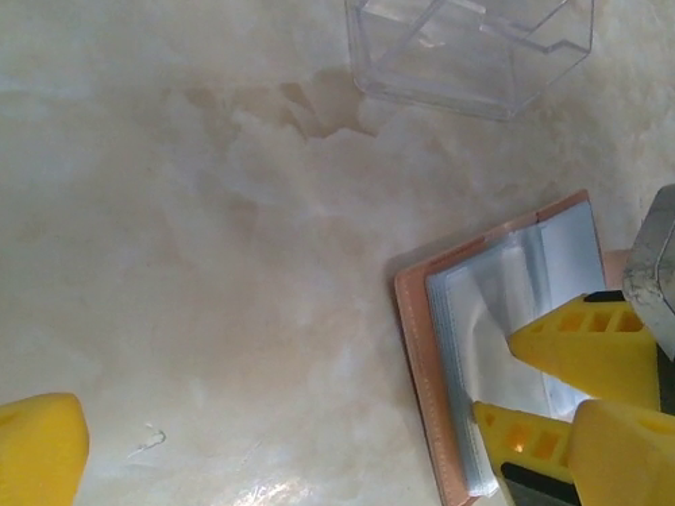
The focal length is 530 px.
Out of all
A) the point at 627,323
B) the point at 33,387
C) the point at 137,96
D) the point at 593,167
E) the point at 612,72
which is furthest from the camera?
the point at 612,72

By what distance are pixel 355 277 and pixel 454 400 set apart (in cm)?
6.8

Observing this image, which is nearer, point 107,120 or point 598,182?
point 107,120

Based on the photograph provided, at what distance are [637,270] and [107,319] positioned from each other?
13.4 cm

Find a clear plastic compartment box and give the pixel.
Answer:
(467, 24)

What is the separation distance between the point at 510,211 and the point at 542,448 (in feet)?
0.406

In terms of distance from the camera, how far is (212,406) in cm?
15.9

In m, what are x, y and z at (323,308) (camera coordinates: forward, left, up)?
(0.188, 0.005, -0.019)

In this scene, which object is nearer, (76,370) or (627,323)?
(76,370)

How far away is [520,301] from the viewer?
0.252 m

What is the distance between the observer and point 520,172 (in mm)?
274

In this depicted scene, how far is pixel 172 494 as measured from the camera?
14.9 centimetres

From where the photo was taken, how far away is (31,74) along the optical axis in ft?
0.440

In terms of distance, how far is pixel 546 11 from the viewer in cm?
30.7

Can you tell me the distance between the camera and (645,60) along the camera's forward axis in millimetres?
397

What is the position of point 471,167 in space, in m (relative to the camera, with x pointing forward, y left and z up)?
(0.249, -0.063, 0.040)

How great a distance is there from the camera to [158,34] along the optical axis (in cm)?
15.7

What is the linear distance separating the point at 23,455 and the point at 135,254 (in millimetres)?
78
